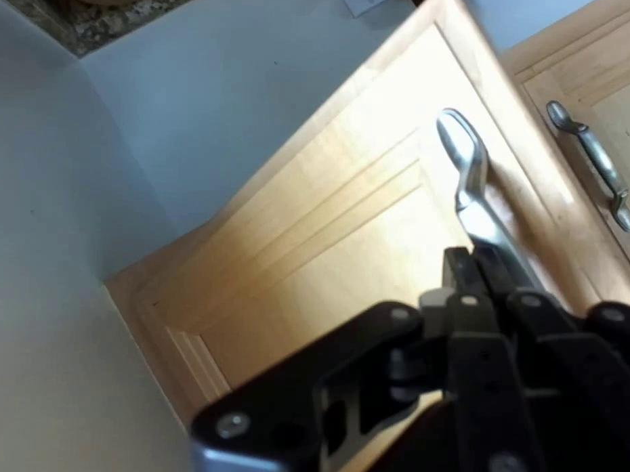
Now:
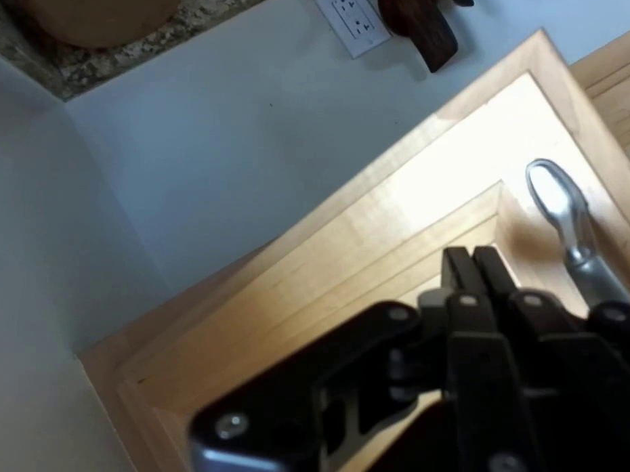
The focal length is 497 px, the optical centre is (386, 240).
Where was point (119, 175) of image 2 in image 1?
[132, 130]
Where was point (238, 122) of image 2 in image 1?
[244, 79]
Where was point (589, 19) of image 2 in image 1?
out of view
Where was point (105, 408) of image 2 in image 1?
[128, 328]
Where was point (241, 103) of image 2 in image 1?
[247, 61]
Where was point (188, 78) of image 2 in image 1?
[196, 36]
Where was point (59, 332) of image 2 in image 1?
[86, 263]
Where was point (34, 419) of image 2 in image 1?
[70, 329]
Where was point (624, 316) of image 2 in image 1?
on the gripper
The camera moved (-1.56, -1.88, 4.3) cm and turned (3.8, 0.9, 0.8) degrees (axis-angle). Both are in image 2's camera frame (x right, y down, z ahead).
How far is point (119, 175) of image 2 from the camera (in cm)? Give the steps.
Match in image 1: (132, 130)
Lens distortion: small
With the camera's turn undone = (132, 130) rotated by (-3.8, -0.9, -0.8) degrees = (124, 167)
Disparity in y = 167 - 175 = -8 px, too small to triangulate
Depth: about 71.2 cm
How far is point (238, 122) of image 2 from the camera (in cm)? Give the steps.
Match in image 1: (244, 79)
Lens distortion: small
With the camera's turn undone = (244, 79) rotated by (-3.8, -0.9, -0.8) degrees = (236, 116)
Disparity in y = 116 - 122 = -6 px, too small to triangulate
Depth: about 73.6 cm
